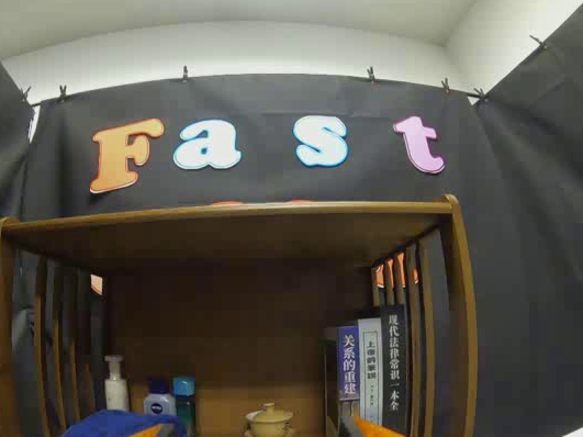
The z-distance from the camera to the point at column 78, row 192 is 128.1 centimetres.
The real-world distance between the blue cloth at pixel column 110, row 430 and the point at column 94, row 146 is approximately 135.9 centimetres.
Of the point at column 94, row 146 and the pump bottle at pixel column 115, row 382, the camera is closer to the pump bottle at pixel column 115, row 382.
